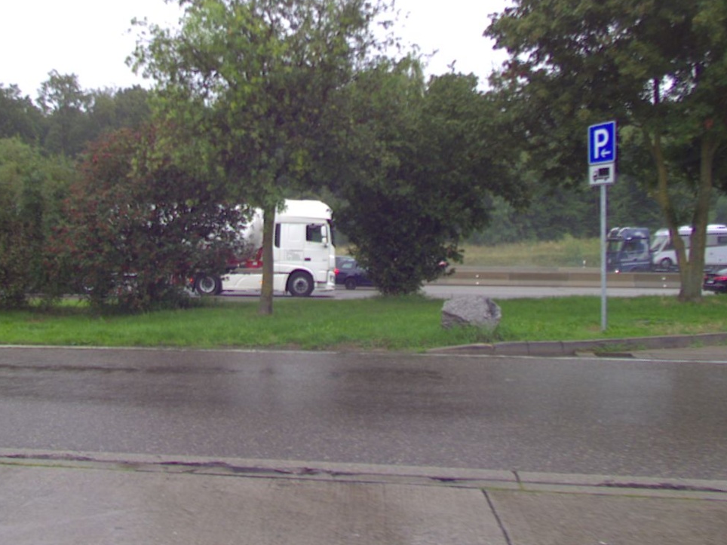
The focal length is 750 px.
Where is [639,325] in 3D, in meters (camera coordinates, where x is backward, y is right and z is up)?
(-12.53, 4.22, -0.79)

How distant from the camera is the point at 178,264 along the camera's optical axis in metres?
16.2

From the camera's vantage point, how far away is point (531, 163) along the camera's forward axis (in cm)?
1705

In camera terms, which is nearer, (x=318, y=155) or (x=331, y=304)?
(x=318, y=155)

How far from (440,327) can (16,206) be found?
10.9 meters

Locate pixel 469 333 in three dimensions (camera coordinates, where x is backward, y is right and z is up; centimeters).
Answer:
(-1189, 157, -90)

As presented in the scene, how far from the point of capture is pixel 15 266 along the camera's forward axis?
16074 mm

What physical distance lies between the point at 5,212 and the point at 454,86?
10583mm

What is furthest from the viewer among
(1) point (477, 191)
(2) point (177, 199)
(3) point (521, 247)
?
(3) point (521, 247)

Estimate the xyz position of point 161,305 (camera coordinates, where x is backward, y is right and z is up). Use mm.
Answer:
(-16707, -4596, -750)

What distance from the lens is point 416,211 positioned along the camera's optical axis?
1766 centimetres

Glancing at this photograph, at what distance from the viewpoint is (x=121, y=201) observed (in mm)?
16251

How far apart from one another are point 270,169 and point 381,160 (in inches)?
114

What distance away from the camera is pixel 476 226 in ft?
64.1

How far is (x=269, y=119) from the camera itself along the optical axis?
543 inches

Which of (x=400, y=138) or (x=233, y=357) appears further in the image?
(x=400, y=138)

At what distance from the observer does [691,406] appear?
53.5ft

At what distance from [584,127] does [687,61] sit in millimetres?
2004

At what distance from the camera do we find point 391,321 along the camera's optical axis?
44.8ft

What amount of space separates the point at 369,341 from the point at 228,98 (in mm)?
4954

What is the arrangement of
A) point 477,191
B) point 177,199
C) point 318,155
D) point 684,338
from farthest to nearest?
point 477,191
point 177,199
point 318,155
point 684,338

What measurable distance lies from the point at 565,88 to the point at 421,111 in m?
2.99

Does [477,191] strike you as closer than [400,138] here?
No
